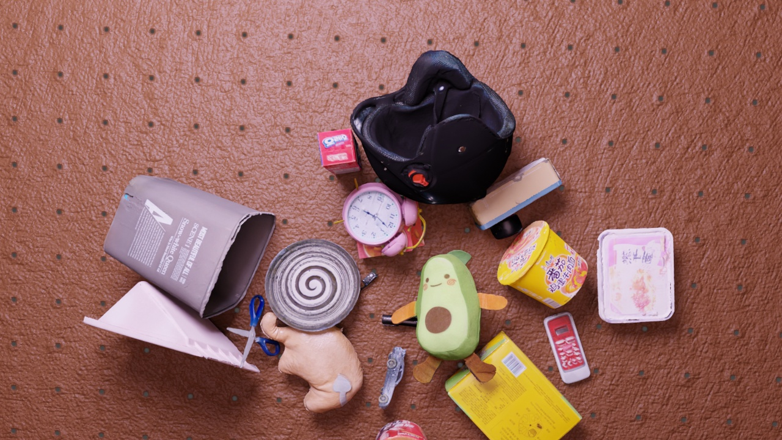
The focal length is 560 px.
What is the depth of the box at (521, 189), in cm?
103.4
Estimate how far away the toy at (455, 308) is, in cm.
103.0
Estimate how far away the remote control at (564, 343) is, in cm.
108.3
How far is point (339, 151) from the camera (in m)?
0.948
